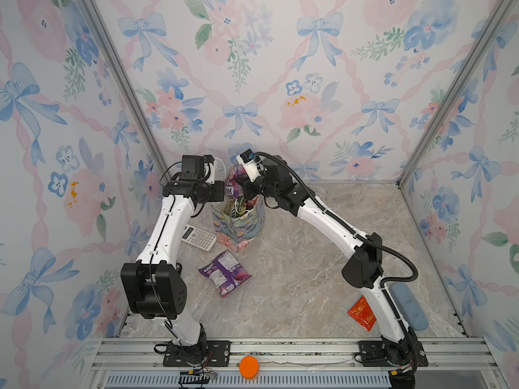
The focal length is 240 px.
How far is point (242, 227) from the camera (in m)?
0.838
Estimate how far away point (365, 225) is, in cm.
107.1
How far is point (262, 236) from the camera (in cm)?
102.8
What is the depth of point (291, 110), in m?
0.983
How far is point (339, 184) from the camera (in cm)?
122.9
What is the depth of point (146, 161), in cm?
106.0
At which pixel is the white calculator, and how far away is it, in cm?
(204, 240), 99.8 cm
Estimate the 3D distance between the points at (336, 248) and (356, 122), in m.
0.540
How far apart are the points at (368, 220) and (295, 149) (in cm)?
46.3
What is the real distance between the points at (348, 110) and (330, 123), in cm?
8.4
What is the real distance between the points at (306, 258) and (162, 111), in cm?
82.9
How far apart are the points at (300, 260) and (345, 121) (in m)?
0.610
